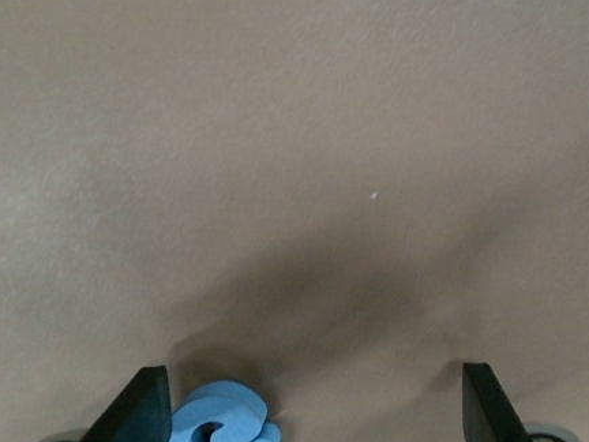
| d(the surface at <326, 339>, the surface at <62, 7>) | 11.5 centimeters. |
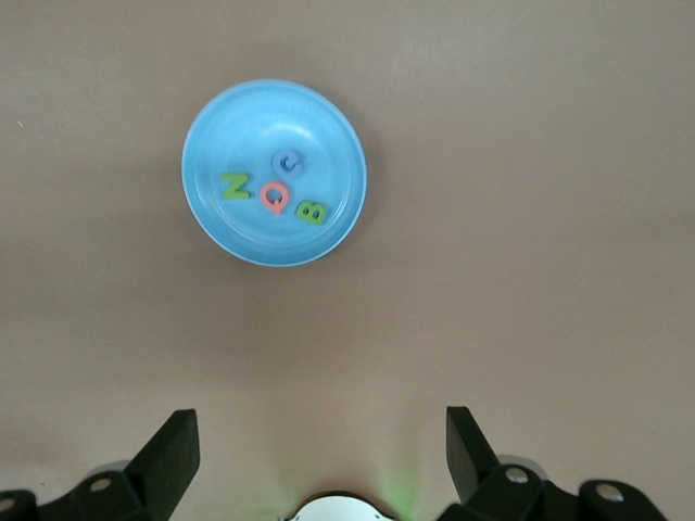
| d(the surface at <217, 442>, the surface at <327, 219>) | 38.1 centimeters. |
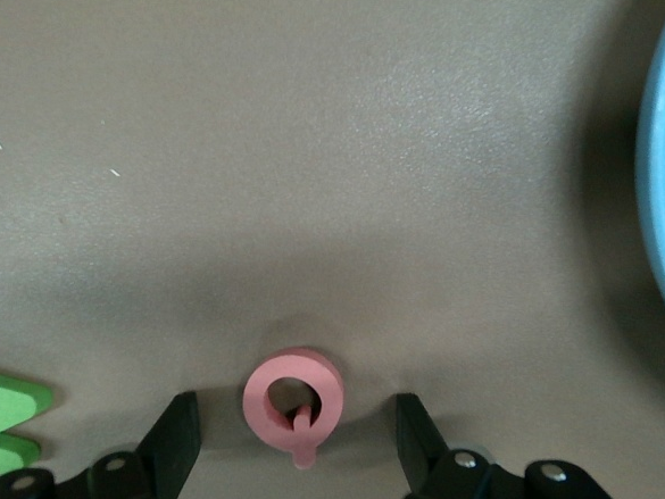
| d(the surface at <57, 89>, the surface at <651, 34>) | 18.7 centimeters. |
